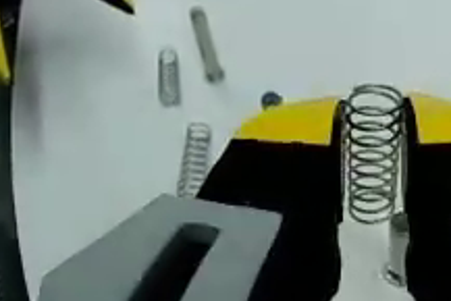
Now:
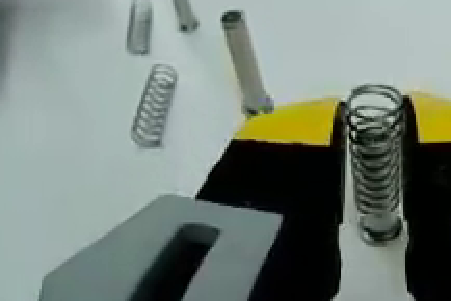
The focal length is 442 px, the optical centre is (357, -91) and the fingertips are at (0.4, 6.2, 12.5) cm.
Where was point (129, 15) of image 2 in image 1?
[158, 65]
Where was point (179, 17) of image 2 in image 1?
[206, 67]
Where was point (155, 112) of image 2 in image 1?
[195, 168]
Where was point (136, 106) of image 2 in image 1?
[178, 167]
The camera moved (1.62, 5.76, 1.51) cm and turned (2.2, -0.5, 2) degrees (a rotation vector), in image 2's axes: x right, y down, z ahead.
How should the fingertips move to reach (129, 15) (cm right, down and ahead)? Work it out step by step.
Match in image 1: (158, 65)
Lens distortion: too large to triangulate
Depth by eye ≈ 29.1 cm
Right of the camera ≈ -16.9 cm
Down from the camera ≈ 7.9 cm
Offset = (right, down, depth) - fingertips = (-16.9, 7.9, 29.1) - (0.4, 6.2, 12.5) = (-17.3, 1.7, 16.6) cm
Would closing now pinch that exact spot? no
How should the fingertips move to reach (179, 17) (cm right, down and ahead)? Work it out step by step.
Match in image 1: (206, 67)
Lens distortion: too large to triangulate
Depth by eye ≈ 27.4 cm
Right of the camera ≈ -11.9 cm
Down from the camera ≈ 7.3 cm
Offset = (right, down, depth) - fingertips = (-11.9, 7.3, 27.4) - (0.4, 6.2, 12.5) = (-12.3, 1.1, 14.9) cm
Would closing now pinch that exact spot? no
